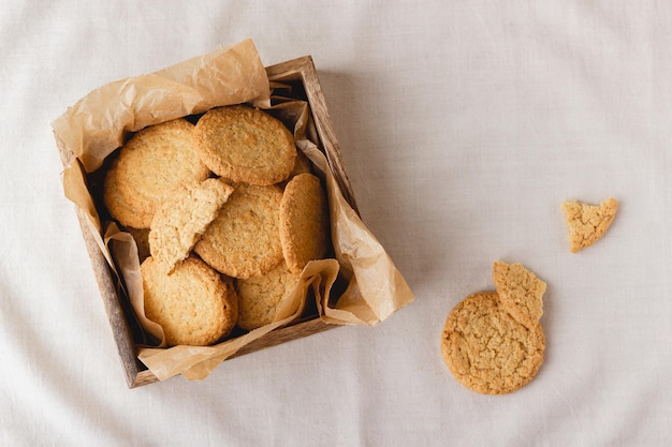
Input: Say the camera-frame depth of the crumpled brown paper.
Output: That's 699 mm.
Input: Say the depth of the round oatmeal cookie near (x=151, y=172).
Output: That's 709 mm.
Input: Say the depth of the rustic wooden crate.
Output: That's 694 mm.
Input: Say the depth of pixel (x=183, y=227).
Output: That's 683 mm.
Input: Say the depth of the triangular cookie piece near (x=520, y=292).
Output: That's 768 mm.
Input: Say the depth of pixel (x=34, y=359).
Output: That's 763 mm.
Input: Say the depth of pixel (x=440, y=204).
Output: It's 773 mm away.
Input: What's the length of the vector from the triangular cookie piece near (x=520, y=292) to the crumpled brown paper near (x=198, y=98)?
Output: It's about 267 mm.
